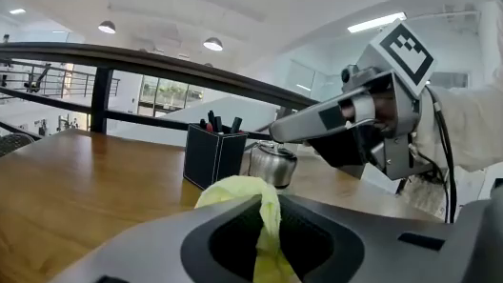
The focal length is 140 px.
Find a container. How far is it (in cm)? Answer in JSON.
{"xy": [271, 163], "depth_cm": 14.3}
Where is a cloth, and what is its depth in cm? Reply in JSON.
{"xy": [271, 215], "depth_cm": 9.2}
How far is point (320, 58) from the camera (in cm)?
385.0
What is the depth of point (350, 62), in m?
3.380
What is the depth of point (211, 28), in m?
4.097
